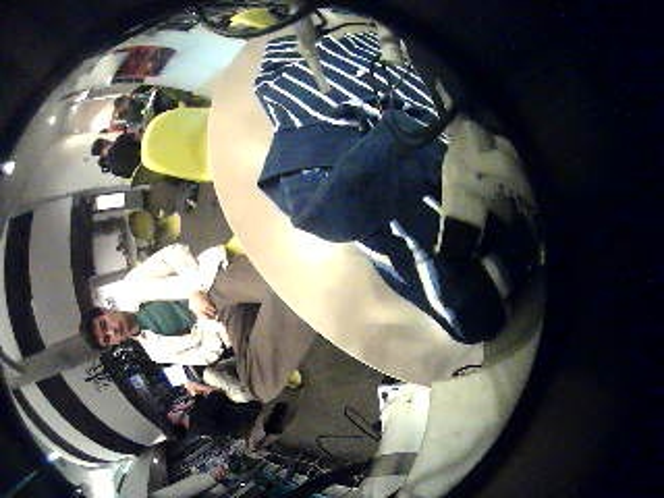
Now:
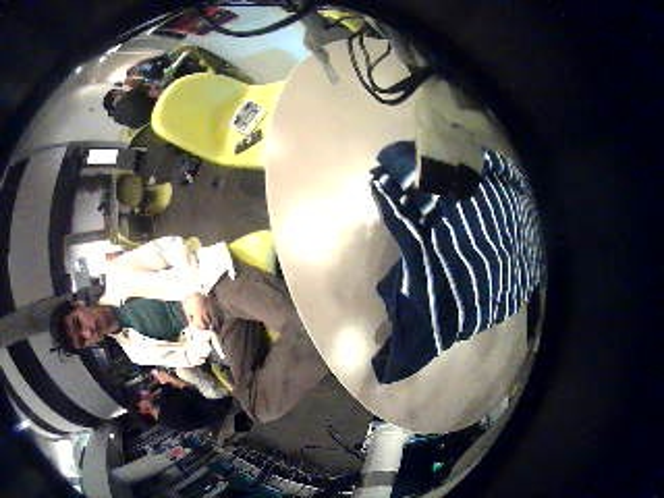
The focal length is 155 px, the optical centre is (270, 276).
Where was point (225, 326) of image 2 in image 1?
[226, 314]
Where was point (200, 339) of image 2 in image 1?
[209, 333]
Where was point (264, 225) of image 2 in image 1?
hidden
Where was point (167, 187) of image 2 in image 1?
[175, 217]
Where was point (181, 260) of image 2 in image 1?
[183, 264]
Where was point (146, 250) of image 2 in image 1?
[152, 260]
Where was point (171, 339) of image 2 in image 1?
[183, 334]
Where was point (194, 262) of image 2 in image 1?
[193, 263]
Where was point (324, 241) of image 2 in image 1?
[242, 188]
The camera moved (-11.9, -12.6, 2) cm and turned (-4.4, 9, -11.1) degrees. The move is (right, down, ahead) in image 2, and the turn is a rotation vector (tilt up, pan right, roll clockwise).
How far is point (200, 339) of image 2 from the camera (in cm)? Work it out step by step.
Same point in image 1: (209, 333)
Lens distortion: too large to triangulate
Estimated depth ≈ 61.7 cm
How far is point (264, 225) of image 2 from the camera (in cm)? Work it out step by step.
Same point in image 1: hidden, so can't triangulate
Estimated depth ≈ 115.9 cm
